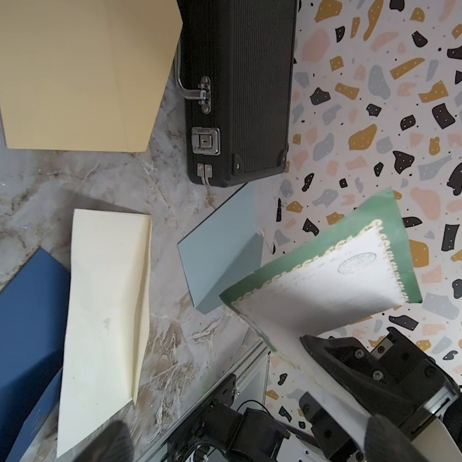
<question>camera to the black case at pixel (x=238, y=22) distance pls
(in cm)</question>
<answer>About 32.8 cm</answer>
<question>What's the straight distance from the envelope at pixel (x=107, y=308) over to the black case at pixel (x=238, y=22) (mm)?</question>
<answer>About 315 mm</answer>
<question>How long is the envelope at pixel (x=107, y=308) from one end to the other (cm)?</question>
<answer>About 22.0 cm</answer>
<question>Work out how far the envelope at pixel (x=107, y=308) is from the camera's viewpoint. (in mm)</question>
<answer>About 312 mm</answer>
